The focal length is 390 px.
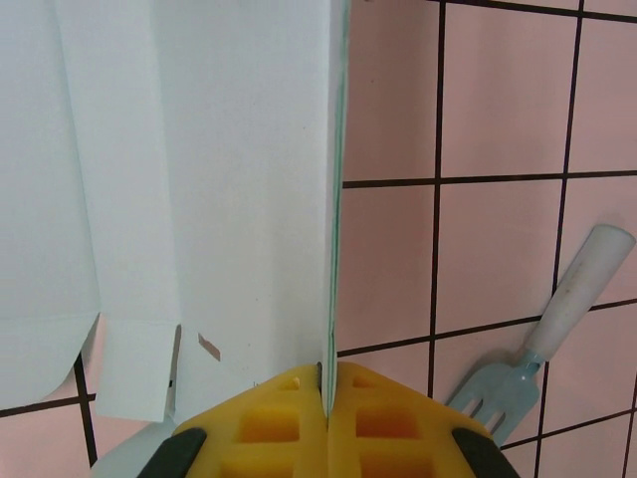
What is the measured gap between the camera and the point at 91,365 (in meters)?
0.193

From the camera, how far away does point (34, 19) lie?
16.0cm

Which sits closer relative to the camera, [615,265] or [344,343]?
[344,343]

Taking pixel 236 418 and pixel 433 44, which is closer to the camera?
pixel 236 418

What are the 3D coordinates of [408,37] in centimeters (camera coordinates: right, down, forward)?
(4.9, -11.2, 21.2)

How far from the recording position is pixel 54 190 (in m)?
0.173

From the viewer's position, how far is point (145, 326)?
0.635 feet

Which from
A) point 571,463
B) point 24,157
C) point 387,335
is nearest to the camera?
point 24,157

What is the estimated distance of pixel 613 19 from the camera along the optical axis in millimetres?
251

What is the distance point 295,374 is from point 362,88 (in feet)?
0.557

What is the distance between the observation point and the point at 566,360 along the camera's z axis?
0.295 metres

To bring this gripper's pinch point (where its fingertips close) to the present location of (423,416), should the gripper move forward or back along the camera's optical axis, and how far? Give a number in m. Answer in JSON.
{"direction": "back", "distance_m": 0.027}

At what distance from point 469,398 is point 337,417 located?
0.236 metres

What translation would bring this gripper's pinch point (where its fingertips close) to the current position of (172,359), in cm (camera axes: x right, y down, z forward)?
(-7.4, 2.3, 10.0)

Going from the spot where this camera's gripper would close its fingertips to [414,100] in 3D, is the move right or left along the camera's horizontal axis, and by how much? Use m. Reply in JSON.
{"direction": "right", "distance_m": 0.052}

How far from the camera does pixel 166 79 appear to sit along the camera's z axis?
6.70 inches

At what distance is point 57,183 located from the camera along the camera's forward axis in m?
0.173

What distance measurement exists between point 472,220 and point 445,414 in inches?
7.86

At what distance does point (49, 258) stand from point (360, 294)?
15.9cm

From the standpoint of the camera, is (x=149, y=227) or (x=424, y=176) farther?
(x=424, y=176)

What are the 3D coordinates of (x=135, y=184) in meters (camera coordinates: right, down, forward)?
(-0.084, -0.027, 0.180)

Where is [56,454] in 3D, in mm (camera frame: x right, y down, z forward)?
(-131, 106, 195)

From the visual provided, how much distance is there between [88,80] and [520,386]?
0.310 metres

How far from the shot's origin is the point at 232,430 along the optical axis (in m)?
0.063

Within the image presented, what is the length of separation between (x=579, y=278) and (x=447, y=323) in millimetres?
97

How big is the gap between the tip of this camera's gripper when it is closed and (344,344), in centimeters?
14.3

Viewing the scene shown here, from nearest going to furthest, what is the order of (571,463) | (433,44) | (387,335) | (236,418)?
(236,418) → (433,44) → (387,335) → (571,463)
